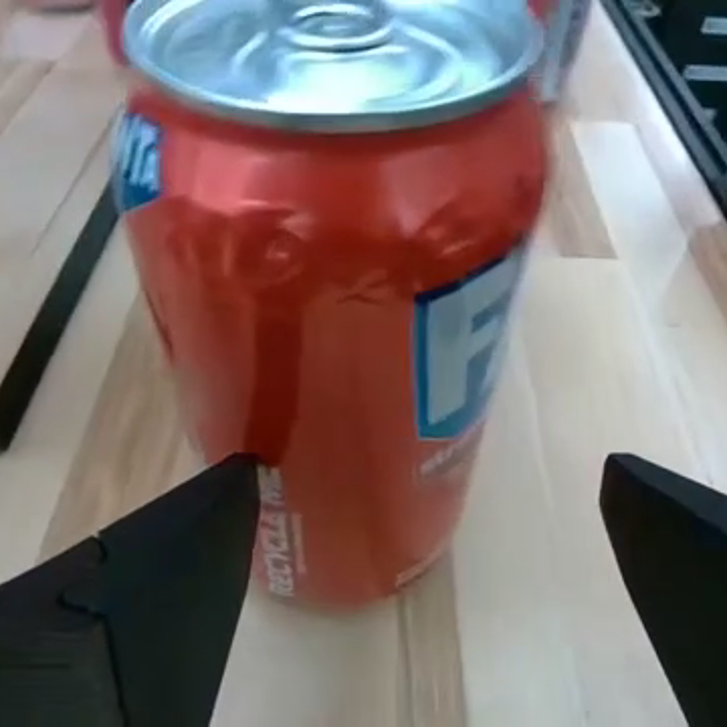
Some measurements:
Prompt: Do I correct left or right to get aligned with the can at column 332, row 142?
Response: left

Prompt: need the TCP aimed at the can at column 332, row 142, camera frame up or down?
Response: up

